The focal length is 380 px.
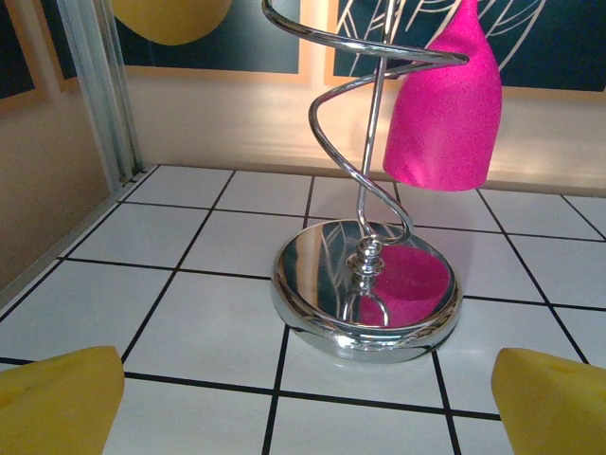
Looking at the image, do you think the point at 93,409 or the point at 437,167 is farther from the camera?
the point at 437,167

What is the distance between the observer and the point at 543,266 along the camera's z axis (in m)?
0.33

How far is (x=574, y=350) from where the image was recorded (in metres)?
0.25

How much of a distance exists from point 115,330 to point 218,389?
0.09 meters

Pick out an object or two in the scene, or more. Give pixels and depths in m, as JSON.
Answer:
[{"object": "chrome spiral stand", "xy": [365, 294], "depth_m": 0.270}, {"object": "upside-down magenta goblet", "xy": [445, 104], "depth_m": 0.253}]

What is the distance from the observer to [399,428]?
0.669ft

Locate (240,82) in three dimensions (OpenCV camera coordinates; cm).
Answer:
(-7.3, -17.7, 45.1)

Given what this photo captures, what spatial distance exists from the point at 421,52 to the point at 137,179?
0.41 m

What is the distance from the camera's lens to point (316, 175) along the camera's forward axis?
0.51 m

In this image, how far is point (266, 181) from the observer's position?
1.484 ft

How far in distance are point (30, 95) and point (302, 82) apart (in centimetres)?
28.1

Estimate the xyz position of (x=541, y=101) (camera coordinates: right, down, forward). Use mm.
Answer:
(278, -148, 430)

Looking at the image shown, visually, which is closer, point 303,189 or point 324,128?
point 303,189

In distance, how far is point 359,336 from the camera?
23.6cm

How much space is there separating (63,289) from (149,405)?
5.34 inches

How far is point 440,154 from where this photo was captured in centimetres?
26.5

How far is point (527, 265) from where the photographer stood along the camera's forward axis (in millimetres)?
330

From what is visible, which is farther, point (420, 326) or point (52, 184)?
point (52, 184)
